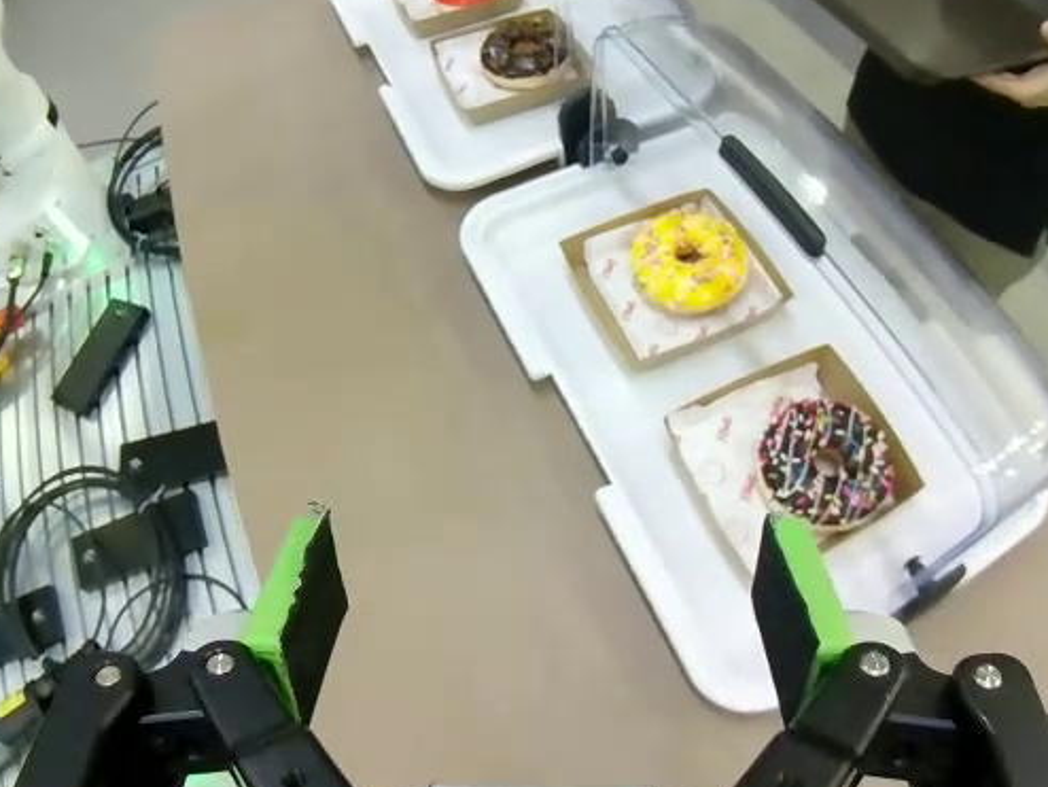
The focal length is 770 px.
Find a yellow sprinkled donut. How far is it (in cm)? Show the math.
Pixel: (688, 255)
Edge pixels: (633, 261), (747, 261)
Apparent size = 747 - 633 = 114 px
Actual size: about 9.1 cm
Depth = focal length * actual size / apparent size = 770 * 9.1 / 114 = 61.5 cm
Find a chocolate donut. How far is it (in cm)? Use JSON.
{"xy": [830, 478], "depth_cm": 47.3}
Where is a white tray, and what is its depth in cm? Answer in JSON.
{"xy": [692, 580], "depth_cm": 47.6}
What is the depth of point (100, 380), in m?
0.794
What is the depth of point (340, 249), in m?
0.679
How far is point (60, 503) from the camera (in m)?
0.708
